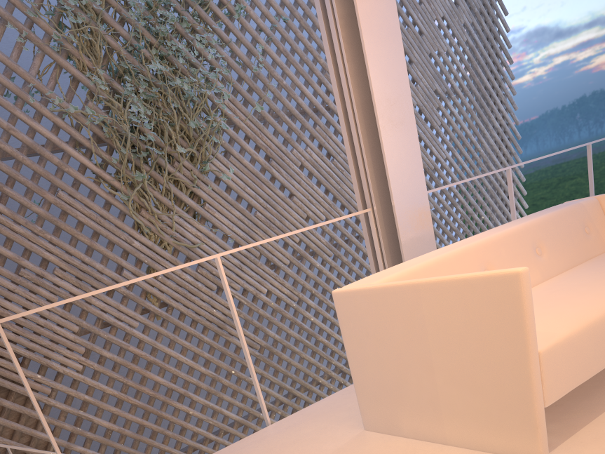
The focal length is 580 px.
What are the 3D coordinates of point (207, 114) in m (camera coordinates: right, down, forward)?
(-0.49, -0.53, 3.46)

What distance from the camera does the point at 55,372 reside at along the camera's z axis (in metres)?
3.98

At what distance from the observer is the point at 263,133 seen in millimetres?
3703

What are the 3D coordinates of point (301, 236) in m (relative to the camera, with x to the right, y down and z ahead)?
(-0.01, 0.06, 3.75)

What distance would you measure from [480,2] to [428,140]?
1253mm

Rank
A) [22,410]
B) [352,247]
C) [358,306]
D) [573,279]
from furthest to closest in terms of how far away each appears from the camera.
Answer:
[352,247]
[22,410]
[573,279]
[358,306]

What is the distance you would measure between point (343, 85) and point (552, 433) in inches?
47.6

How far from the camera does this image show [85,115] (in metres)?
3.04

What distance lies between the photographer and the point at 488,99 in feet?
17.6

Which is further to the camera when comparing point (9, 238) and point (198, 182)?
point (198, 182)

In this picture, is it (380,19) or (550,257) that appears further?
(380,19)

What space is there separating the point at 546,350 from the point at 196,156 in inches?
101

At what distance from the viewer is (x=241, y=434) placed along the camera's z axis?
318 centimetres

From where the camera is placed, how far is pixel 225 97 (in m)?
3.36

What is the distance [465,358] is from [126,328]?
2143 mm

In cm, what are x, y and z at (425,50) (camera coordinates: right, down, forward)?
(86, -113, 483)

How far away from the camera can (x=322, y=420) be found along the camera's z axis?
1.53m

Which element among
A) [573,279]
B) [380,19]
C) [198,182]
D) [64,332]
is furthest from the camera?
[198,182]

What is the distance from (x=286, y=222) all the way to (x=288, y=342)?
27.3 inches

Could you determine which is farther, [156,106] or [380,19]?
[156,106]

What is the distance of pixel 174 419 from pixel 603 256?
215 centimetres

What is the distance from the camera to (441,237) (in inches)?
186

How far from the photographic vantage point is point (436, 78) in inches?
192
